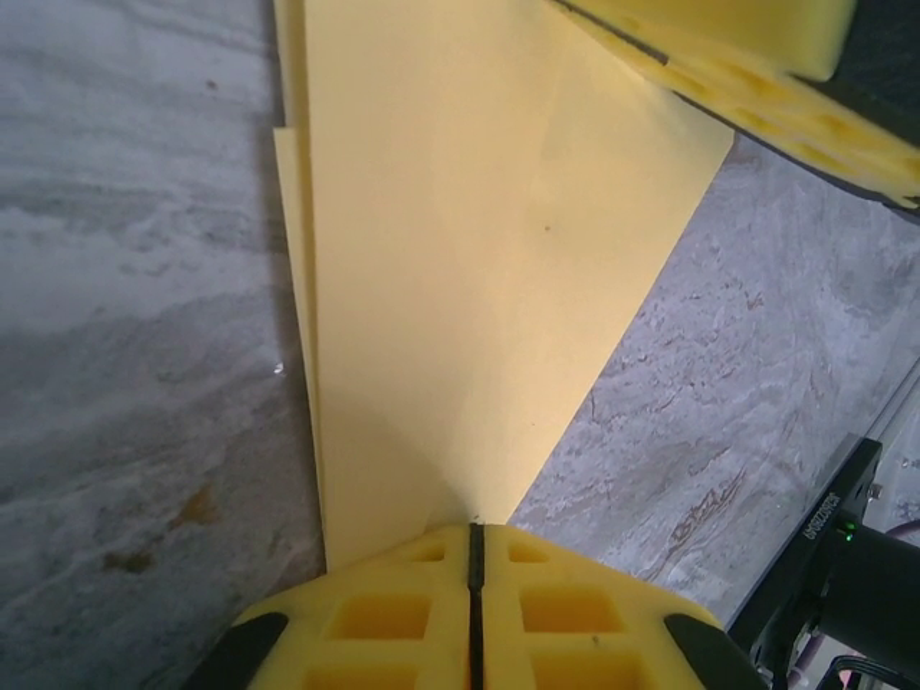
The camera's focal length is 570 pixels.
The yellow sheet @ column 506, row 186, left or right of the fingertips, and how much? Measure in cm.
Best guess: 0.4 cm to the right.
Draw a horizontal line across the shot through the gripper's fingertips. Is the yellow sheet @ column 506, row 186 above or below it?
The yellow sheet @ column 506, row 186 appears above the gripper's fingertips in the shot.
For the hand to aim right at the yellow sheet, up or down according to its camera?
It's up.
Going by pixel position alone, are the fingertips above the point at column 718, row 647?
Yes.
